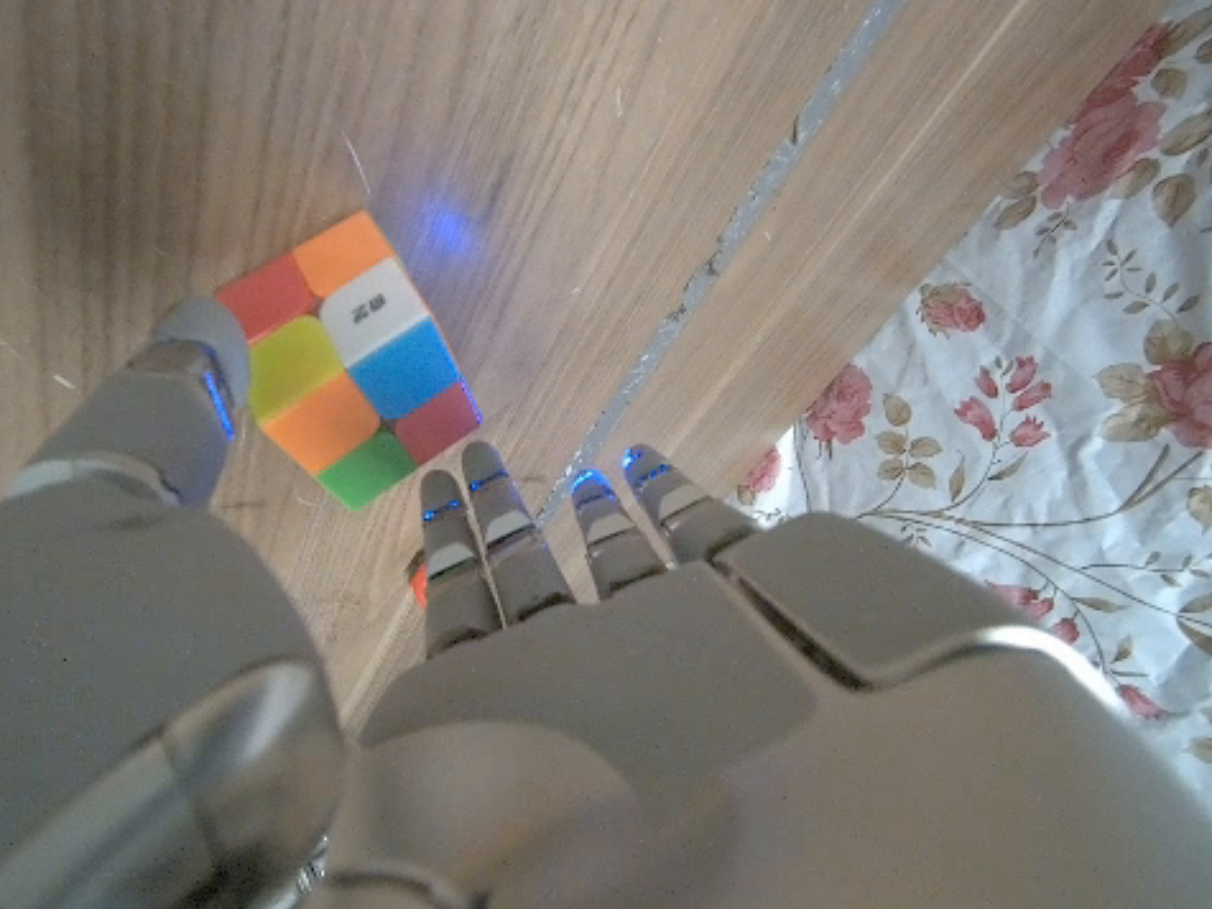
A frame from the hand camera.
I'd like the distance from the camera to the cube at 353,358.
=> I'd estimate 5.5in.
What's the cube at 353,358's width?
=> 1.9in wide.
